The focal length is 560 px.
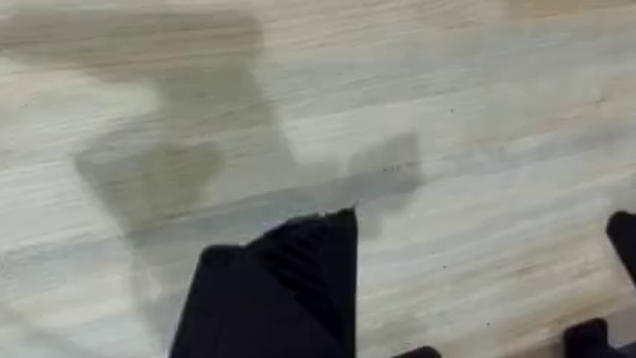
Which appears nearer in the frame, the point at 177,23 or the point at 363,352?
the point at 177,23

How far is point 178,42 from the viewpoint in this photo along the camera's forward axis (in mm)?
346

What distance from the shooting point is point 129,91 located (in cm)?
34.3

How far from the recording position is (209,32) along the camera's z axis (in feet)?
1.151

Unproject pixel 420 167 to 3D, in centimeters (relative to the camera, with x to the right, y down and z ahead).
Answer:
(7.7, -0.8, 41.1)

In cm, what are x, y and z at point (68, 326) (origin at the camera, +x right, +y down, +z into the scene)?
(-15.3, 9.1, 35.5)

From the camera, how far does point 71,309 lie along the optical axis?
35.4 cm

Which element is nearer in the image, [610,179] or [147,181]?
[147,181]

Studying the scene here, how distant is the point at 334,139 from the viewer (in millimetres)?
388

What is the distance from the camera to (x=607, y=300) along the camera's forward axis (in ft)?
1.618

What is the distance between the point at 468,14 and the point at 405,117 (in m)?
0.089

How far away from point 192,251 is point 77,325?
0.081 m

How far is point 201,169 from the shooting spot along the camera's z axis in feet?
1.192

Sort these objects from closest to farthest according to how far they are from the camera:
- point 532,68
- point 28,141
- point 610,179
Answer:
point 28,141, point 532,68, point 610,179

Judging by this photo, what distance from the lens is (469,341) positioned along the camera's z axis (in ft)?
1.485

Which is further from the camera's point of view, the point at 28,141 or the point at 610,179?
the point at 610,179

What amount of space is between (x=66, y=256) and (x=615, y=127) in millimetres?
432

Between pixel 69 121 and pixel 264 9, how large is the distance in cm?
13.5

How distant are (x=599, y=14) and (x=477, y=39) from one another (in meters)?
0.118

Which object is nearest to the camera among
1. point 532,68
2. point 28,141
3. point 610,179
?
point 28,141

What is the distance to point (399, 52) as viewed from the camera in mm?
390

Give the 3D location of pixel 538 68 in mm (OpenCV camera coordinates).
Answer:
(174, -87, 429)

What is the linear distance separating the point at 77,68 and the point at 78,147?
0.046m
